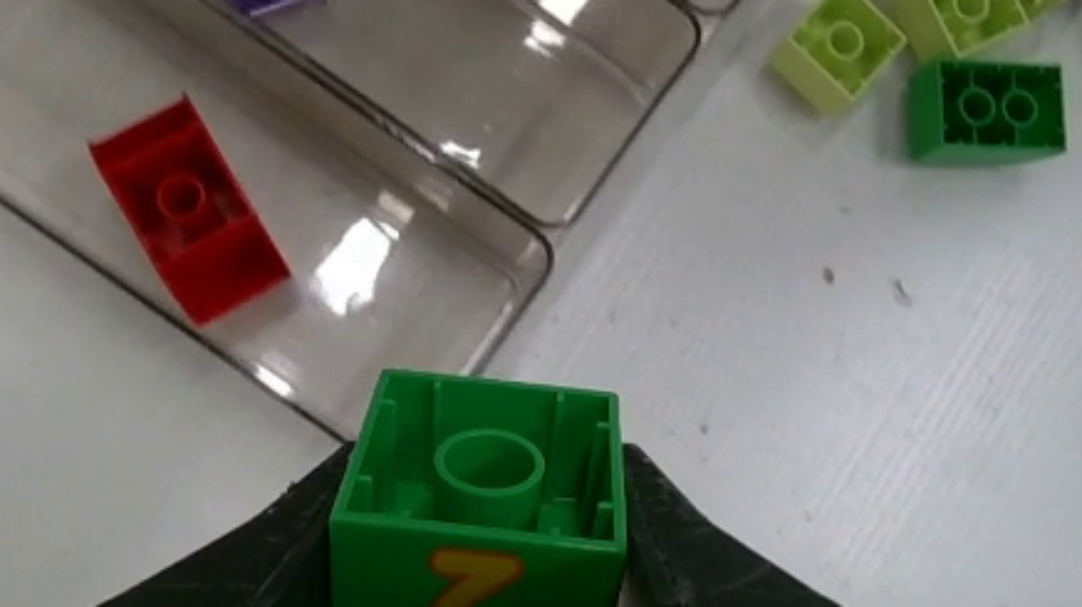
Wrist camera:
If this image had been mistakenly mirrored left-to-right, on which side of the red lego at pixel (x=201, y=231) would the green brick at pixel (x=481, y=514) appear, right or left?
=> left
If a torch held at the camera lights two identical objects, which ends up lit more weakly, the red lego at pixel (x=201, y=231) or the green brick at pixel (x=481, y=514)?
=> the red lego
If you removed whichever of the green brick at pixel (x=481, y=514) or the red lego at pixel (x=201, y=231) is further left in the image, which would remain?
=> the green brick
